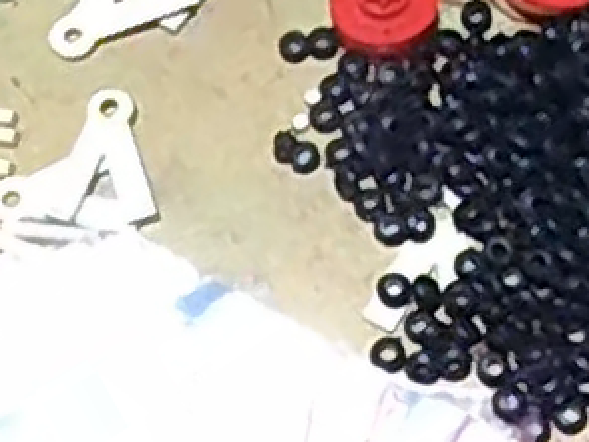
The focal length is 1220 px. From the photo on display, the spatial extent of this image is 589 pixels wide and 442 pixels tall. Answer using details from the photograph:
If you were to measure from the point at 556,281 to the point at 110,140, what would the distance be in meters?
0.139

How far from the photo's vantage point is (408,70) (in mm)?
372

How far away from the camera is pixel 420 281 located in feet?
1.134

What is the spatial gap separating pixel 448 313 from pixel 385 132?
57 mm

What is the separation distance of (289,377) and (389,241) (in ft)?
0.163

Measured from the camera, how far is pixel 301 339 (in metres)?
0.343

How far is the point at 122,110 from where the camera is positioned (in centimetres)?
37.7

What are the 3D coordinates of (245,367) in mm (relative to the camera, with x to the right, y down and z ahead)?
(-14, 41, 342)

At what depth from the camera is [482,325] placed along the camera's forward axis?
339 mm

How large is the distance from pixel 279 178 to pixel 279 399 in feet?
0.228

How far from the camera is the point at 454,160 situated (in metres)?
0.358

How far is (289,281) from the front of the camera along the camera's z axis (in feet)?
1.163

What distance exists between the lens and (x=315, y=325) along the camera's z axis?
1.136ft

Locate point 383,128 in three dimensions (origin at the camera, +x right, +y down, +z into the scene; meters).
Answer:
(0.026, -0.027, 0.359)

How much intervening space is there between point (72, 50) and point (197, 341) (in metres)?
0.106

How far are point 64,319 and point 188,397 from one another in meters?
0.043

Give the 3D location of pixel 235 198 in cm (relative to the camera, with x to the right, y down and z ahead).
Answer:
(-1.8, -0.7, 36.7)

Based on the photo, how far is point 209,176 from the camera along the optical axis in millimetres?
369
